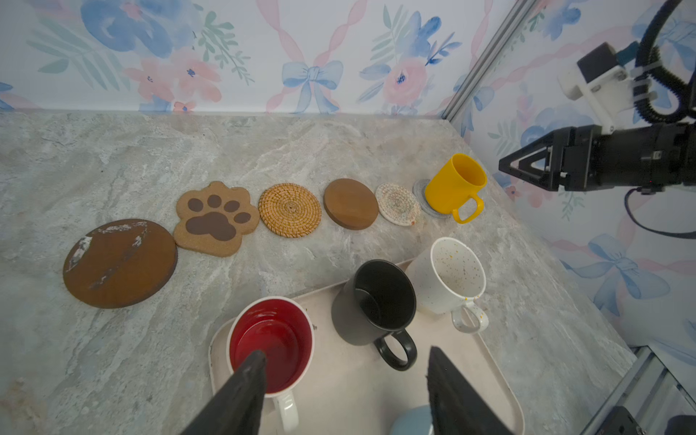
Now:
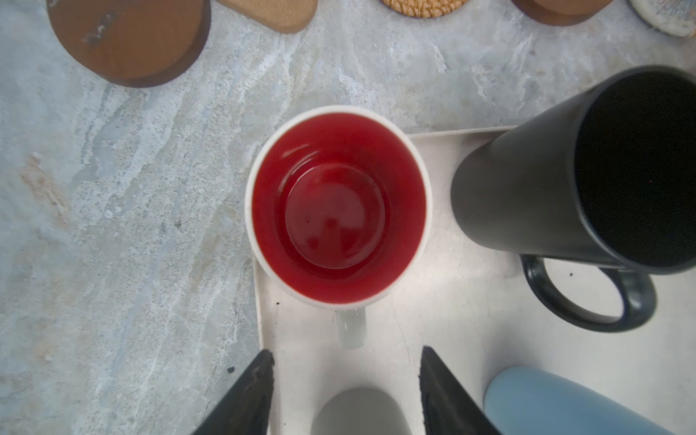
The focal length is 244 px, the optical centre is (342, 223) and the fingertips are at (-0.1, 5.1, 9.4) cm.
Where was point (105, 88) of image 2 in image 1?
[96, 313]
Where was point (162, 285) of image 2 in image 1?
out of view
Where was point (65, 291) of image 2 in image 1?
out of view
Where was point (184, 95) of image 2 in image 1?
[158, 304]
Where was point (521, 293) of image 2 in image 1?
[385, 367]
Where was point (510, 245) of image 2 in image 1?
[368, 339]
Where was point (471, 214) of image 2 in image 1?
[344, 329]
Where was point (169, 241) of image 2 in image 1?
[141, 416]
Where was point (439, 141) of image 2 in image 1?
[319, 293]
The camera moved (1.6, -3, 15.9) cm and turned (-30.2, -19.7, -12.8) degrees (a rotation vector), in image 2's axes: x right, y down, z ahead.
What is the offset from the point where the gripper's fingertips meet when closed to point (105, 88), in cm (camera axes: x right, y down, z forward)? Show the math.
Same point in image 1: (96, 313)
Lens distortion: small
Without the rotation = (96, 313) rotated by (30.2, 19.7, 12.8) degrees = (227, 139)
Disparity in x = 227 - 105 = 122 px
Pixels from centre = 227 - 342 = -115 px
Depth = (focal length * move right - pixels from centre * move ahead) / disparity = (244 * 1.6 - (-115) * 15.9) / 122 = (390.4 - (-1828.5)) / 122 = 2218.9 / 122 = 18.2 cm
Right of the camera ≈ -17.7 cm
Down from the camera ≈ -9.4 cm
Offset = (right, down, depth) - fingertips = (-17.7, -9.4, 18.2) - (-0.1, 5.1, 9.4) = (-17.6, -14.5, 8.8) cm
Between the fingers? no
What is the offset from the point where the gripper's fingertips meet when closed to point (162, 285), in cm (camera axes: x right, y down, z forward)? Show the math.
Same point in image 1: out of view, so can't triangulate
Estimated depth ≈ 18.4 cm
Right of the camera ≈ -13.6 cm
Down from the camera ≈ 4.4 cm
Offset = (right, down, depth) - fingertips = (-13.6, 4.4, 18.4) - (-0.1, 5.1, 9.4) = (-13.5, -0.7, 9.0) cm
Between the fingers? no
